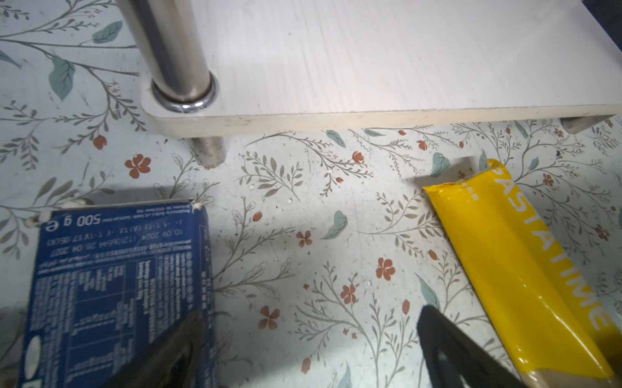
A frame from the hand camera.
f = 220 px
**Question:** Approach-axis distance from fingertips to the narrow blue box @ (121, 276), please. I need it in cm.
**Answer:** 1.4 cm along the approach axis.

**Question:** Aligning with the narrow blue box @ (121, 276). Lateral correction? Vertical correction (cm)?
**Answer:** Approximately 9.0 cm to the left and 0.8 cm up.

